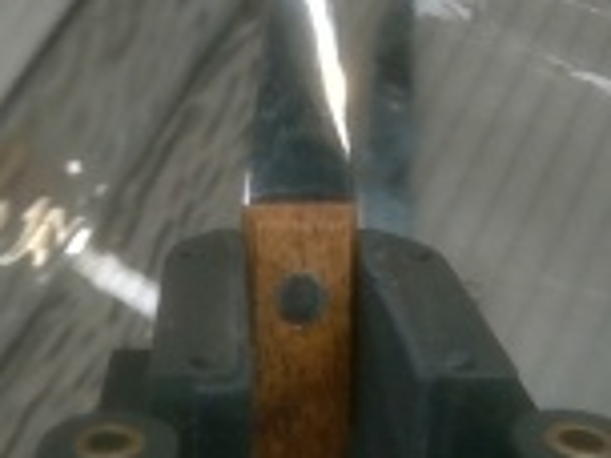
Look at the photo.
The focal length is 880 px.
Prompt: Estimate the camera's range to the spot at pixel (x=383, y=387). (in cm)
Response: About 7.9 cm.

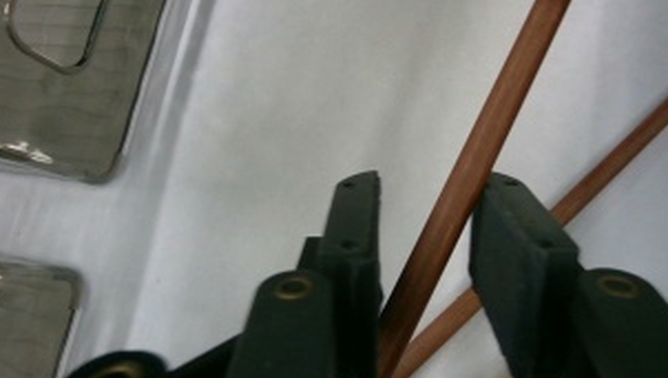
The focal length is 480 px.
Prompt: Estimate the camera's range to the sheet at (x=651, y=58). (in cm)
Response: About 15.2 cm.

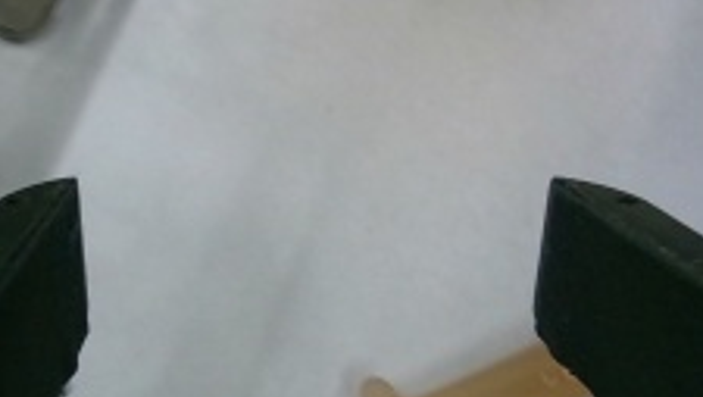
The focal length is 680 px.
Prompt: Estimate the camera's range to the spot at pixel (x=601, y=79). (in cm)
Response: About 21.9 cm.

